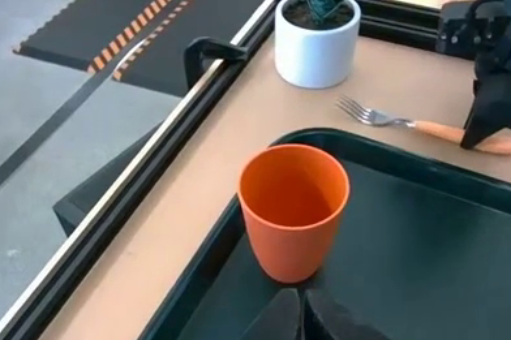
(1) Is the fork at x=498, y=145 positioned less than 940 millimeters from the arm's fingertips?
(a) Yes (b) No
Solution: a
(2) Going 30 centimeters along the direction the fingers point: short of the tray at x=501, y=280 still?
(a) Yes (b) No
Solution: b
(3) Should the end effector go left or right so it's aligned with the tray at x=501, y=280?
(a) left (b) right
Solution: b
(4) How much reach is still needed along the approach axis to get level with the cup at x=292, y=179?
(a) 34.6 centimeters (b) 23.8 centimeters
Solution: b
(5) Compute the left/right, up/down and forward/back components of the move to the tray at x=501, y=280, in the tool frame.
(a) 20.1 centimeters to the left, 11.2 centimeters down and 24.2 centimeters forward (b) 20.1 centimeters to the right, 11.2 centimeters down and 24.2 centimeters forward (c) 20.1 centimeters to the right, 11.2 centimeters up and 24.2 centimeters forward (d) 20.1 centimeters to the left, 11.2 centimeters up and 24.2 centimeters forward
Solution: b
